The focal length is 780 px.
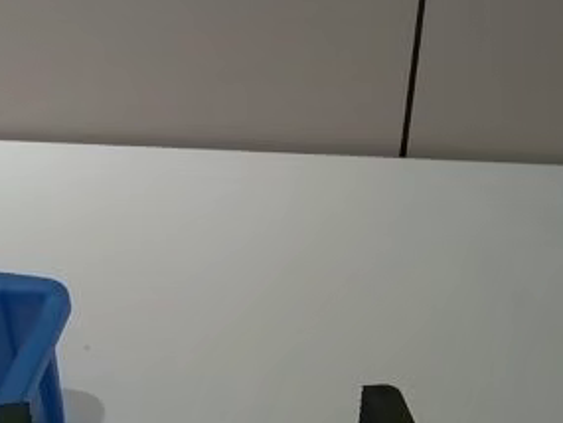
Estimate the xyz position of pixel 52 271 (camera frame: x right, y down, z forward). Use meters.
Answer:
(-0.132, 0.035, 0.436)

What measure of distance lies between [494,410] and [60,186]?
0.995 feet

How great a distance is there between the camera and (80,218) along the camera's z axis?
0.48 meters

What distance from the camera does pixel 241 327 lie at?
1.329ft

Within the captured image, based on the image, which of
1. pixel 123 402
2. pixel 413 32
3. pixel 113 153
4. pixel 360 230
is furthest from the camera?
pixel 113 153

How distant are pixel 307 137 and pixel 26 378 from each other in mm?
333

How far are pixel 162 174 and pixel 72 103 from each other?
0.313 feet

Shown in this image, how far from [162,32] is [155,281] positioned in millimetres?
187

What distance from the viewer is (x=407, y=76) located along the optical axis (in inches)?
21.04

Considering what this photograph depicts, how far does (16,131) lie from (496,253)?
0.35m

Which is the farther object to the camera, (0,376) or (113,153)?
(113,153)

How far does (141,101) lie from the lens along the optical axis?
1.820 ft

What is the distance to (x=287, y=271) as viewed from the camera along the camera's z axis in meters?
0.45

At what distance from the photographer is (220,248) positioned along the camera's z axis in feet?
1.52

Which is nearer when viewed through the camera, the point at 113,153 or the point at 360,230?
the point at 360,230

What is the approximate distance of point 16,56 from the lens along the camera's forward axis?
21.23 inches

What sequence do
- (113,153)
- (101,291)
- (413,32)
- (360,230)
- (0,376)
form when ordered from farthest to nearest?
(113,153) → (413,32) → (360,230) → (101,291) → (0,376)

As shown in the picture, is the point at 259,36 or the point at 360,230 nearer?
the point at 360,230

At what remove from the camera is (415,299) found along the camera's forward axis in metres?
0.43

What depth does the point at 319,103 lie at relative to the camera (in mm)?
549

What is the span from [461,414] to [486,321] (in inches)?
2.69

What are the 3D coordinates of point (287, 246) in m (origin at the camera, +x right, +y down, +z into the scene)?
(0.002, 0.020, 0.465)

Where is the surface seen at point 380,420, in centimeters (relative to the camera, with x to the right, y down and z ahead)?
(2.1, 4.4, 17.0)
